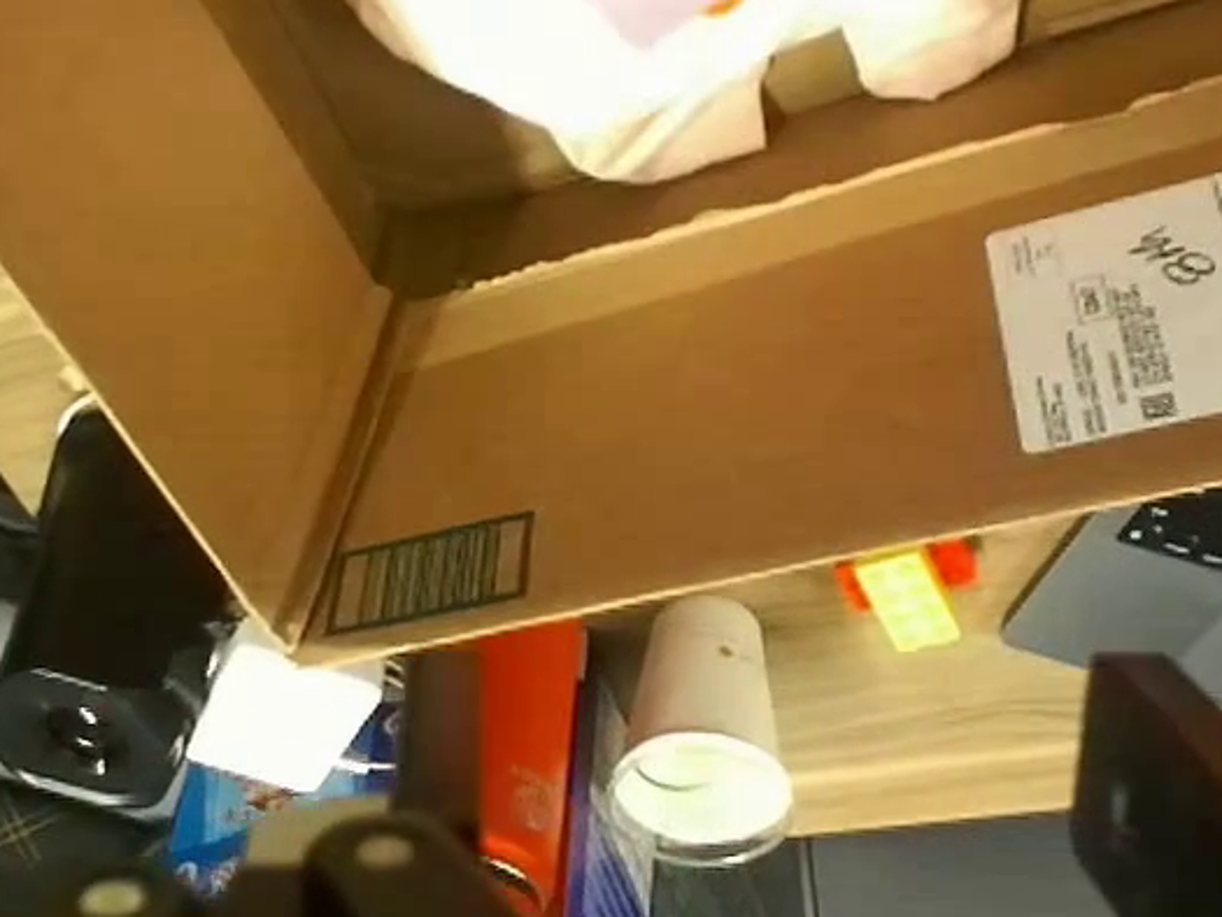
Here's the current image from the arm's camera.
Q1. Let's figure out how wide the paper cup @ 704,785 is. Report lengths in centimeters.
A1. 7.5 centimeters

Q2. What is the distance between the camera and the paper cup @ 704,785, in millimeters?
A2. 881 millimeters

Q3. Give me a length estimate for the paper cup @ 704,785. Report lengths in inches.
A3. 5.5 inches

